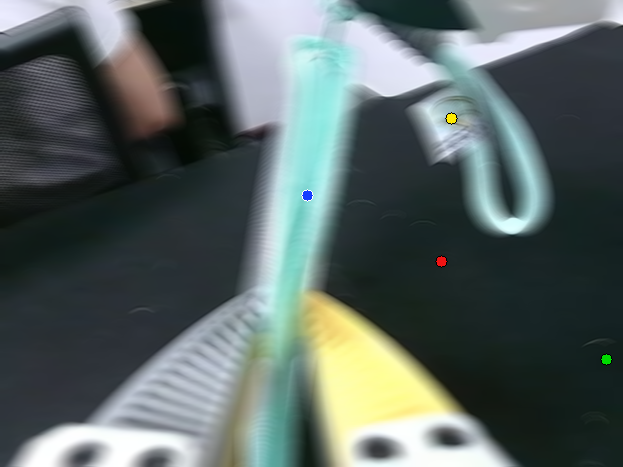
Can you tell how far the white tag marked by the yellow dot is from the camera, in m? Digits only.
0.191

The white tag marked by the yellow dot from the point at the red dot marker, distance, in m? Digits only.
0.199

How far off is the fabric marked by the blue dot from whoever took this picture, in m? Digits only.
0.133

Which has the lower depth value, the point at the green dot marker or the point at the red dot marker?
point at the green dot marker

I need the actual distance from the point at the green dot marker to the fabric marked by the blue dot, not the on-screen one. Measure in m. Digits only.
0.268

